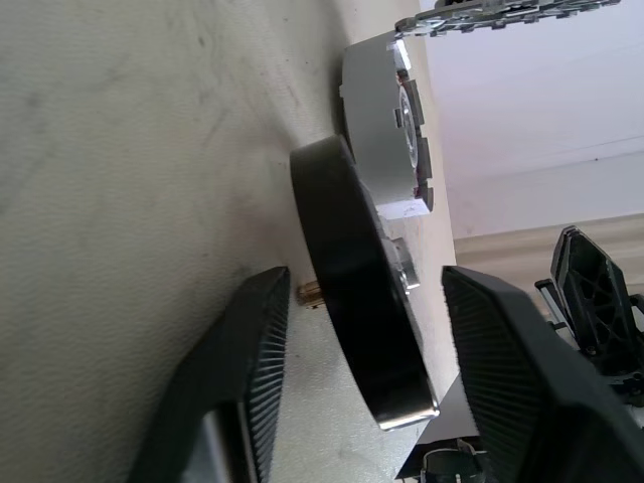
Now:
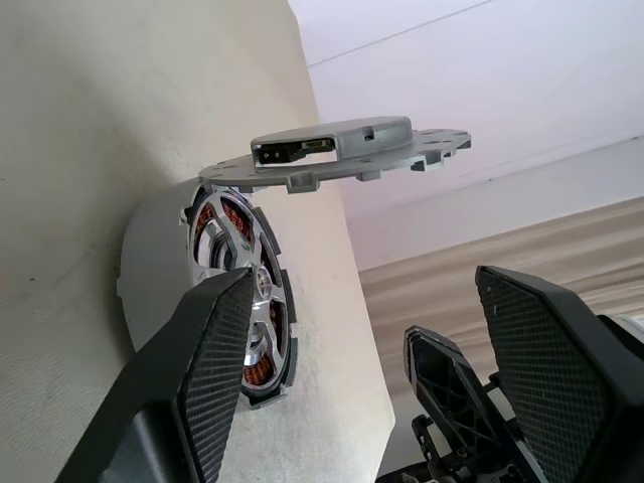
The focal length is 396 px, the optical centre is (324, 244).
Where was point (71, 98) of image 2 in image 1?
out of view
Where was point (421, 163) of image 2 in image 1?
moved
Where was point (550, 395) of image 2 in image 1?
on the gripper
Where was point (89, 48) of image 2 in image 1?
out of view
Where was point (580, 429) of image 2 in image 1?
on the gripper
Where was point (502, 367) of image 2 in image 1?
on the gripper
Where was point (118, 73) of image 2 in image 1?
out of view
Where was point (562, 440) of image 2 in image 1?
on the gripper
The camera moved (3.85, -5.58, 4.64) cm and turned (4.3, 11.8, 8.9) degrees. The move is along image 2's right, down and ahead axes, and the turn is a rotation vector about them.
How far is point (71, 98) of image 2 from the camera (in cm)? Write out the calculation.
In image 1: out of view, so can't triangulate
Depth ≈ 13.3 cm
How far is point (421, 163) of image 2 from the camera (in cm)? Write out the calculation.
In image 1: it moved, so can't triangulate
Depth ≈ 10.7 cm
